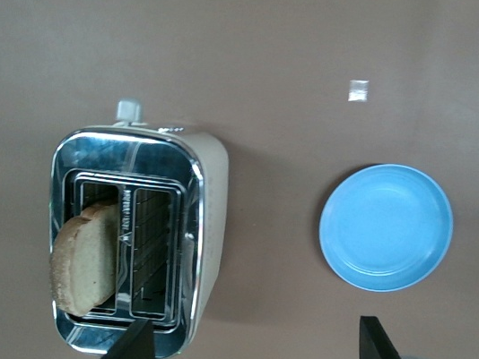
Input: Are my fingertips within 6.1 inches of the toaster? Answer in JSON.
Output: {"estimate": false}
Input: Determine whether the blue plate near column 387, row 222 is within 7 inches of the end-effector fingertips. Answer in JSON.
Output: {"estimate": false}
